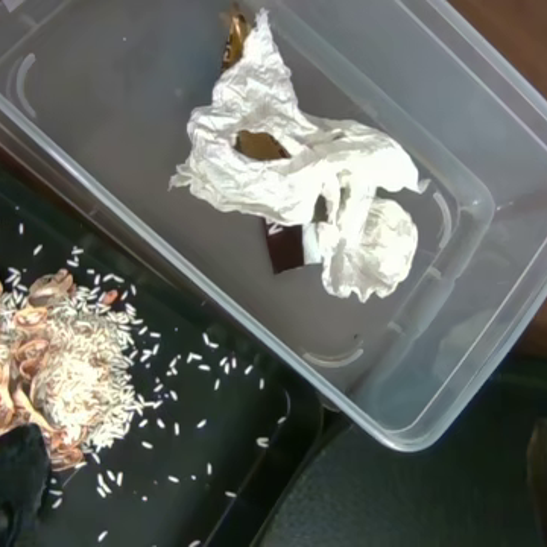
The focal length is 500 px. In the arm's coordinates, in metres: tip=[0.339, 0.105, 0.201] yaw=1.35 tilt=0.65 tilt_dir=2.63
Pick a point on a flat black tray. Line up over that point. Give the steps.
Flat black tray: at (201, 411)
Spot straight below the gripper: (216, 384)
Gap right in the picture ~ -0.009 m
Gap up in the picture ~ -0.015 m
Picture right, in the arm's axes = (cos(yaw), sin(yaw)) = (cos(1.35), sin(1.35)) = (0.219, 0.976)
Picture up, in the arm's axes = (-sin(yaw), cos(yaw)) = (-0.976, 0.219)
Move = gap right * picture right + gap up * picture up = -0.009 * (0.219, 0.976) + (-0.015) * (-0.976, 0.219) = (0.013, -0.012) m
Target = tip + move = (0.339, 0.105) + (0.013, -0.012) = (0.352, 0.093) m
Length of the move = sqrt(0.013**2 + (-0.012)**2) = 0.018 m
Lined up already (within 0.02 m)? 0.018 < 0.02, so yes
